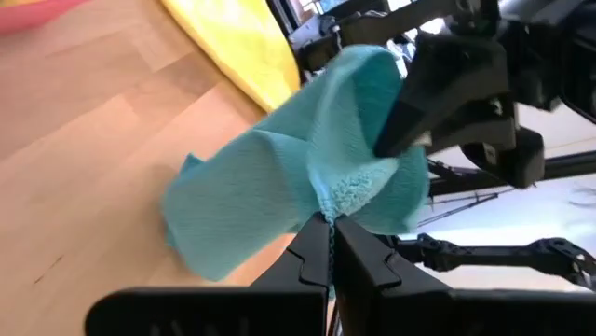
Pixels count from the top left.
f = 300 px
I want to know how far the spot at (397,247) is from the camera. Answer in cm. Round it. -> 87 cm
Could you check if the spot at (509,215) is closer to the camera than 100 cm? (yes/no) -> No
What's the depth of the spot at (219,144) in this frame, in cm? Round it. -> 38 cm
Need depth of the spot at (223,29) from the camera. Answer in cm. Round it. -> 42 cm
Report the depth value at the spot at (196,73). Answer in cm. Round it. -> 37 cm
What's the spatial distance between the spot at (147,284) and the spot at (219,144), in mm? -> 180 mm
